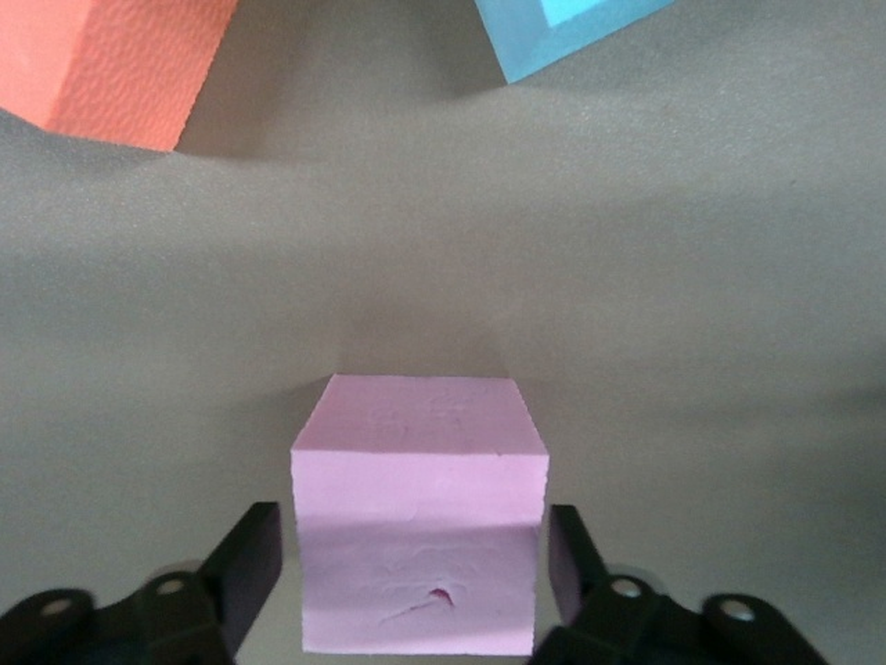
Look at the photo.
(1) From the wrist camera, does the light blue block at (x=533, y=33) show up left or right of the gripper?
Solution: Right.
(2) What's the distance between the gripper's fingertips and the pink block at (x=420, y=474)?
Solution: About 47 mm.
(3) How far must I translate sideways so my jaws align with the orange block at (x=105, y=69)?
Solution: 63 mm to the left.
